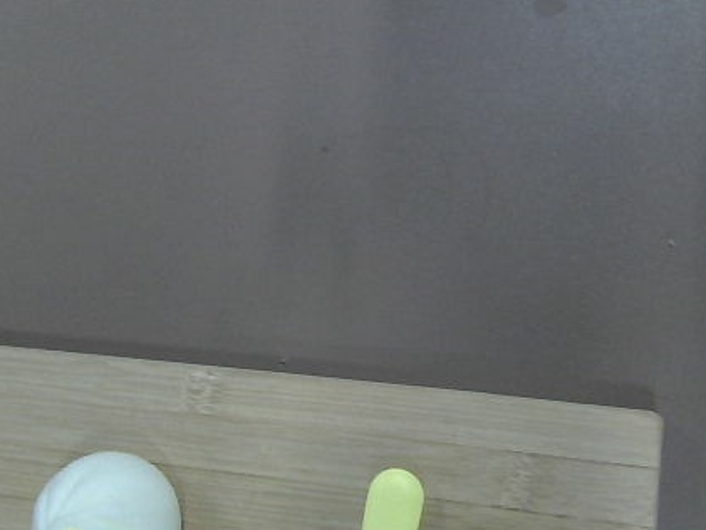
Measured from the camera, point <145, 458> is 334 millimeters away.
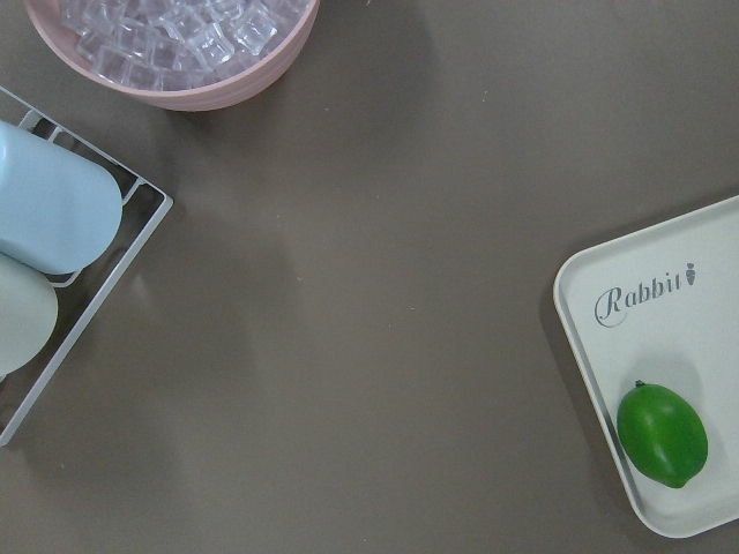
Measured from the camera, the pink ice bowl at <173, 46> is 363 millimeters away.
